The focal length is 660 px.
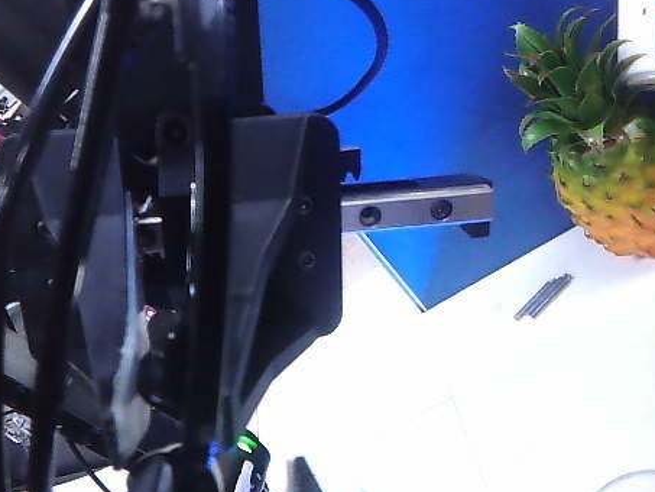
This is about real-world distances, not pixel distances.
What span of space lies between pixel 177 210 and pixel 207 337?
7.1cm

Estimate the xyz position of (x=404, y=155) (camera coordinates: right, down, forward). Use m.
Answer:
(0.066, -0.078, 0.564)

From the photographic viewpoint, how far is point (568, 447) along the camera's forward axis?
490 mm

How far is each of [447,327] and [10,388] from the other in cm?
38.3

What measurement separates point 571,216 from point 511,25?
170mm

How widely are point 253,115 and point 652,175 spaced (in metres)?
0.421

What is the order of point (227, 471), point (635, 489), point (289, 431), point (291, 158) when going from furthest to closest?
1. point (289, 431)
2. point (227, 471)
3. point (635, 489)
4. point (291, 158)

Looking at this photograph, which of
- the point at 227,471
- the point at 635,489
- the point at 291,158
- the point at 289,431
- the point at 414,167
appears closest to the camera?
the point at 291,158

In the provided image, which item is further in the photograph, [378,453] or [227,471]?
[378,453]

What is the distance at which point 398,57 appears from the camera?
0.514 meters

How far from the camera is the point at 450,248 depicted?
63.1 centimetres

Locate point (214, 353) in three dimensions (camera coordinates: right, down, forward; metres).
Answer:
(-0.017, 0.016, 0.100)

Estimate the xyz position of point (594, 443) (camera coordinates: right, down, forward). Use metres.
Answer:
(0.186, 0.137, 0.482)

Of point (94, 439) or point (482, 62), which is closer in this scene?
point (94, 439)

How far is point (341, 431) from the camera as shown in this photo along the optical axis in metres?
0.628

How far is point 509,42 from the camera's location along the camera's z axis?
0.517 m

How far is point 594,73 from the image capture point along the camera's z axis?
467mm

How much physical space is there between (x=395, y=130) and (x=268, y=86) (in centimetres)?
11.4

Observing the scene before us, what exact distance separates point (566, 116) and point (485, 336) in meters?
0.213

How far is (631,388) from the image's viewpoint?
1.618 feet

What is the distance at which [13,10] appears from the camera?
0.210 metres

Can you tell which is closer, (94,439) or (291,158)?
(291,158)

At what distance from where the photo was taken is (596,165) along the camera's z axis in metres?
0.506
